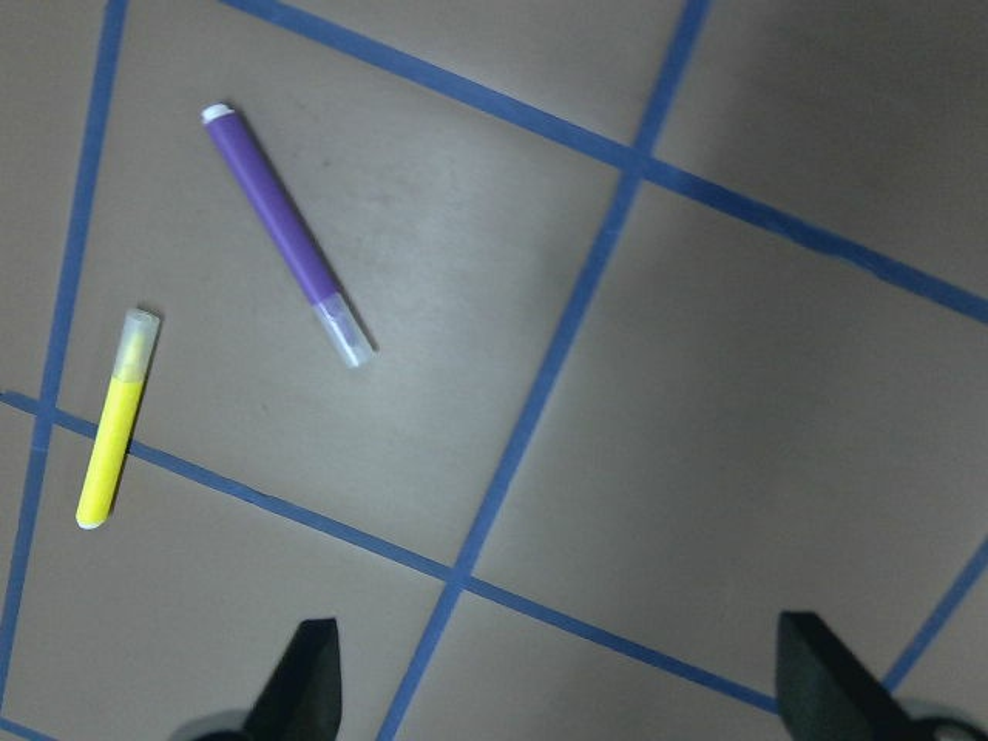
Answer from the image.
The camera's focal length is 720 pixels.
left or right from the gripper to the pen located at (224, 124): left
fingers to the pen located at (224, 124) forward along the gripper's pointing direction (meters): 0.177
Own-frame vertical fingertip shift toward the pen located at (224, 124): up
